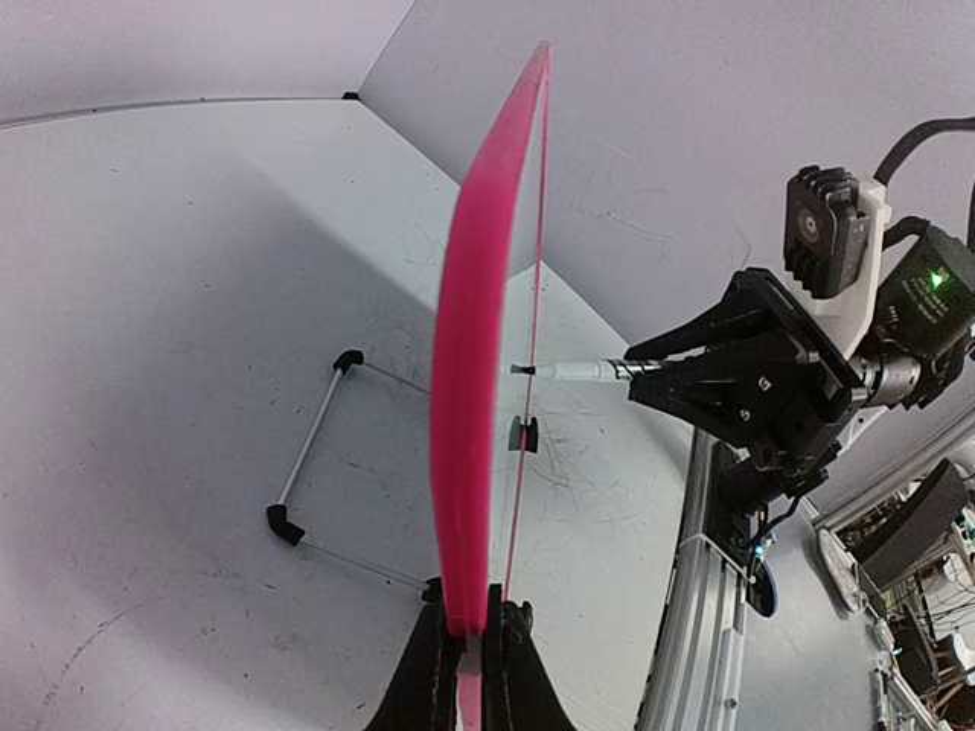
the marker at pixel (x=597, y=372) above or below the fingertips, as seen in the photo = Above.
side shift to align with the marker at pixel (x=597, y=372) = Right: 53 millimeters.
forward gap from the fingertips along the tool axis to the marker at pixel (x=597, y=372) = 135 millimeters.
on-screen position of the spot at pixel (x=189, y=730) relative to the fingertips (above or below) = Below.
